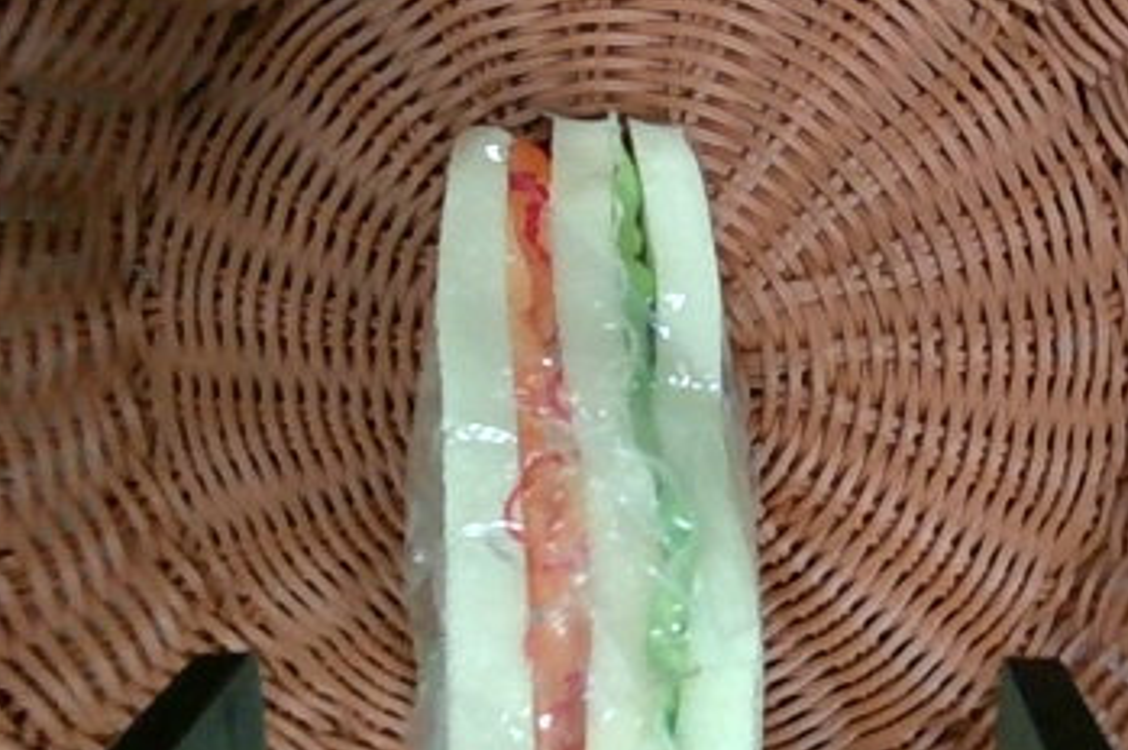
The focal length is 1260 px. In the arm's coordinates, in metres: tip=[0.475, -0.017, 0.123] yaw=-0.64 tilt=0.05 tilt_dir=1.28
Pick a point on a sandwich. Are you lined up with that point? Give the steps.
Sandwich: pixel (580, 596)
Going straight down, the gripper lands at: (655, 610)
Error right in the picture ≈ -0.012 m
Error up in the picture ≈ 0.002 m
Picture right, in the arm's axes = (cos(yaw), sin(yaw)) = (cos(-0.64), sin(-0.64)) = (0.802, -0.597)
Picture up, in the arm's axes = (-sin(yaw), cos(yaw)) = (0.597, 0.802)
Move = error right * picture right + error up * picture up = -0.012 * (0.802, -0.597) + 0.002 * (0.597, 0.802) = (-0.008, 0.009) m
Goal = tip + move = (0.475, -0.017) + (-0.008, 0.009) = (0.467, -0.008) m
Distance to move = sqrt((-0.008)^2 + 0.009^2) = 0.012 m
Lined up (within 0.02 m)? 0.012 < 0.02, so yes
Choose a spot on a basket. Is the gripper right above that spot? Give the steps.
Basket: pixel (1048, 140)
Going straight down, the gripper lands at: (655, 610)
Error right in the picture ≈ 0.077 m
Error up in the picture ≈ 0.070 m
Picture right, in the arm's axes = (cos(yaw), sin(yaw)) = (cos(-0.64), sin(-0.64)) = (0.802, -0.597)
Picture up, in the arm's axes = (-sin(yaw), cos(yaw)) = (0.597, 0.802)
Move = error right * picture right + error up * picture up = 0.077 * (0.802, -0.597) + 0.070 * (0.597, 0.802) = (0.104, 0.010) m
Goal = tip + move = (0.475, -0.017) + (0.104, 0.010) = (0.579, -0.007) m
Distance to move = sqrt(0.104^2 + 0.010^2) = 0.104 m
Lined up (within 0.02 m)? 0.104 >= 0.02, so no
